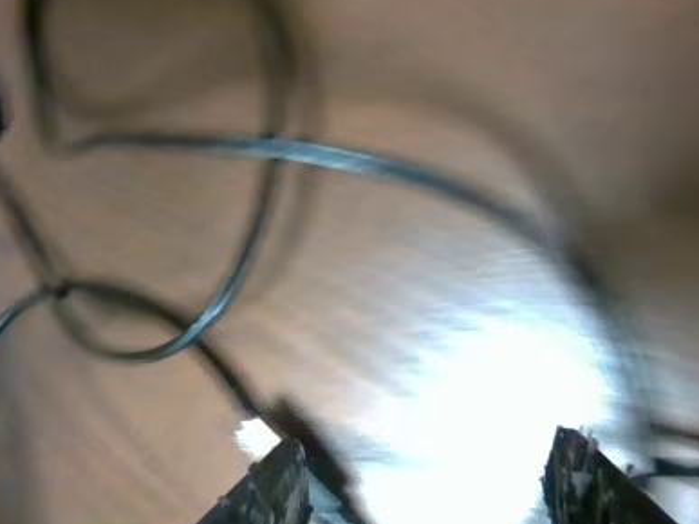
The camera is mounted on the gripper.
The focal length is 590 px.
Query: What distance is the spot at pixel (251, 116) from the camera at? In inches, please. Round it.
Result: 8 in.
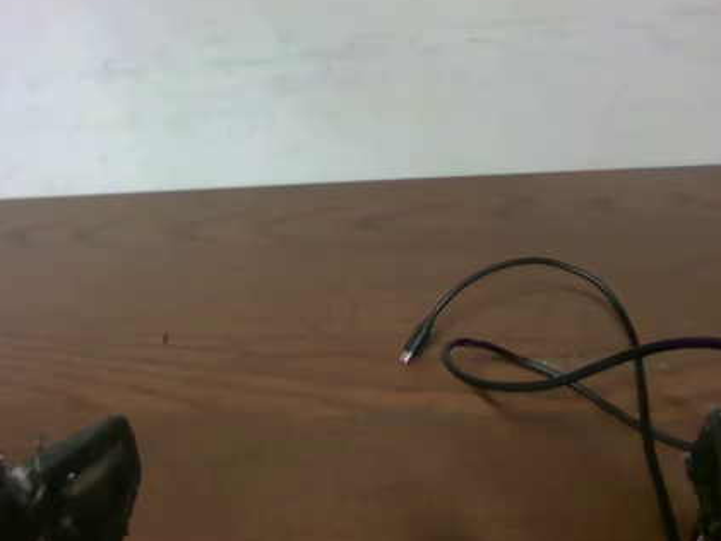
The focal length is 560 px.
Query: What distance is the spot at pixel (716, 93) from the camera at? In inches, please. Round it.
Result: 20 in.
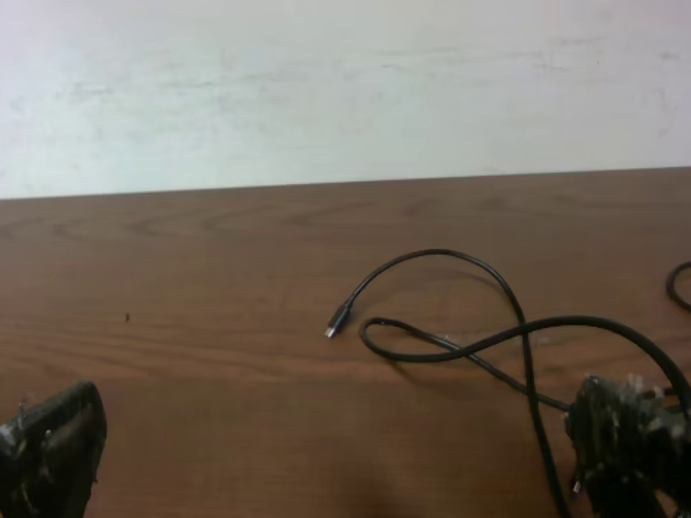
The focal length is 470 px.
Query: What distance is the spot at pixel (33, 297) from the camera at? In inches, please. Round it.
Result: 18 in.
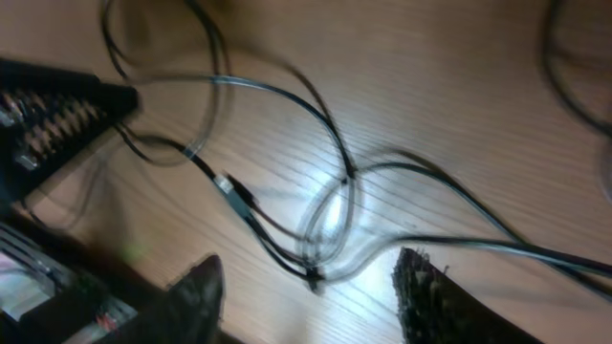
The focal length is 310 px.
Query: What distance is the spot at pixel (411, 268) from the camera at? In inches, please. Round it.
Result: 3 in.
